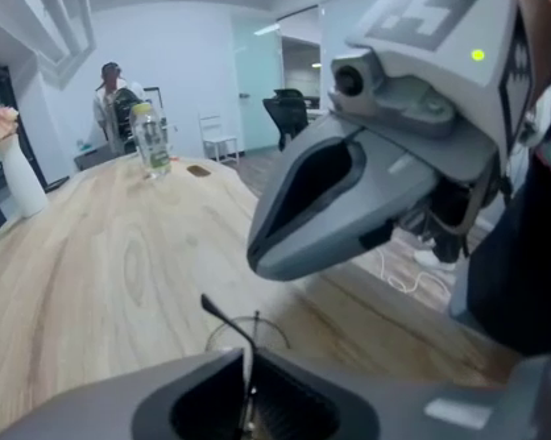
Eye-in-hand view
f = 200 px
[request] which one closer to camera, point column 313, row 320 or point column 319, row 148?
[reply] point column 319, row 148
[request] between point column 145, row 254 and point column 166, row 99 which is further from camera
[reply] point column 166, row 99
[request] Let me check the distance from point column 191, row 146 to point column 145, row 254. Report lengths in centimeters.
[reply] approximately 305.0 cm
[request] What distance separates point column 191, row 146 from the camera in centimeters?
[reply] approximately 281.9 cm
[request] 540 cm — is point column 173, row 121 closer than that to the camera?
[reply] yep
